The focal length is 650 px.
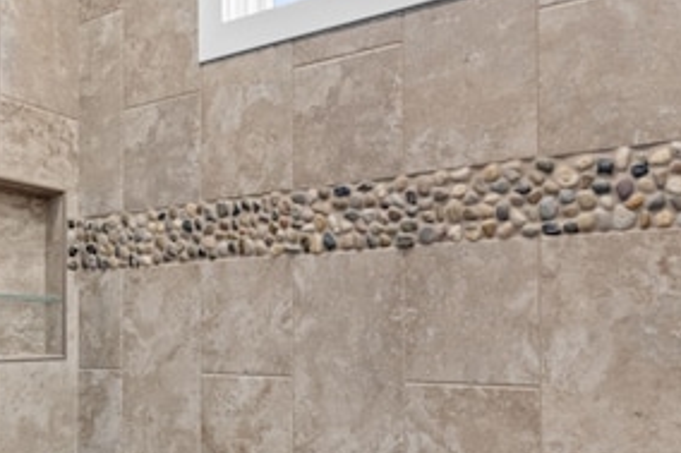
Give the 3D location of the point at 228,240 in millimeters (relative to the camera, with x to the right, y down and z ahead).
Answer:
(-274, 48, 1683)

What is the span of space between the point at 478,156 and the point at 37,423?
4.58 ft

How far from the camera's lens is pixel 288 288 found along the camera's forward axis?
1.56 metres

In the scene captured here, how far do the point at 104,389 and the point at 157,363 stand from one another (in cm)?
23

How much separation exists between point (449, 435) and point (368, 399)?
206 mm

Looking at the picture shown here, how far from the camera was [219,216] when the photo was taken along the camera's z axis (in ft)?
5.62

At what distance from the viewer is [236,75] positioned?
1742 mm

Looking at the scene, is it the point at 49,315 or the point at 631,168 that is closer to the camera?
the point at 631,168

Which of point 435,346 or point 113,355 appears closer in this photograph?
point 435,346

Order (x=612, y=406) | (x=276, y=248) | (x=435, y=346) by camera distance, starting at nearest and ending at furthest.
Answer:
1. (x=612, y=406)
2. (x=435, y=346)
3. (x=276, y=248)

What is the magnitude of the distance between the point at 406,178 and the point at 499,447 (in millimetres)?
596

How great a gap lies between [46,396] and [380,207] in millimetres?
1125

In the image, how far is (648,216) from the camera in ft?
3.76

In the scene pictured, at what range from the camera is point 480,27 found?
138 centimetres

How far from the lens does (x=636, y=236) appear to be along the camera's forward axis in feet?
3.78

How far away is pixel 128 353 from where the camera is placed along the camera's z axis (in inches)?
72.4

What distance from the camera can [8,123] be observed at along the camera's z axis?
1894 mm

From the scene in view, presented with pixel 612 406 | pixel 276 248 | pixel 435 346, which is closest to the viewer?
pixel 612 406

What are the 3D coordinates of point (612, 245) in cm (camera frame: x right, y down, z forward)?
(50, 4, 117)

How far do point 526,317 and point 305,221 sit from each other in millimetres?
576

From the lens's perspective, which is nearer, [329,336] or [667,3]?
[667,3]

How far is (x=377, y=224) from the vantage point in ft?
4.76

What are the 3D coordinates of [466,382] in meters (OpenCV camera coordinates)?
(0.26, 0.32, 1.28)
